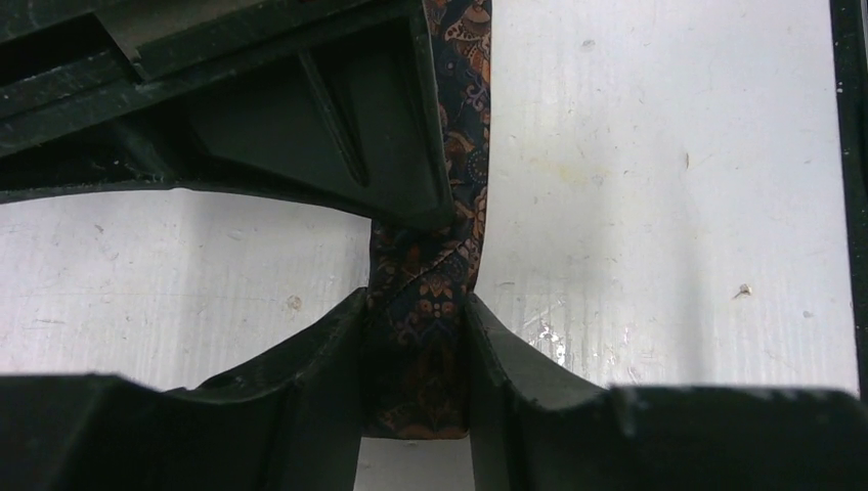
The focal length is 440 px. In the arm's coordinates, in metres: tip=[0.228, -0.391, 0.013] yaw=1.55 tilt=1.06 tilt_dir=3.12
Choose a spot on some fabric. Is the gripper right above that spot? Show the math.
Fabric: pixel (414, 370)
Where the gripper would land: (416, 301)
Gap right in the image ≈ 0.000 m
Gap up in the image ≈ -0.021 m
Image right, in the arm's axes = (cos(yaw), sin(yaw)) = (cos(1.55), sin(1.55)) = (0.021, 1.000)
Image up, in the arm's axes = (-sin(yaw), cos(yaw)) = (-1.000, 0.021)
Move = gap right × image right + gap up × image up = 0.000 × (0.021, 1.000) + (-0.021) × (-1.000, 0.021) = (0.021, 0.000) m
New position = tip + move = (0.228, -0.391) + (0.021, 0.000) = (0.249, -0.391) m
Distance to move = √(0.021² + 0.000²) = 0.021 m
Lined up (within 0.02 m)? 0.021 ≥ 0.02, so no
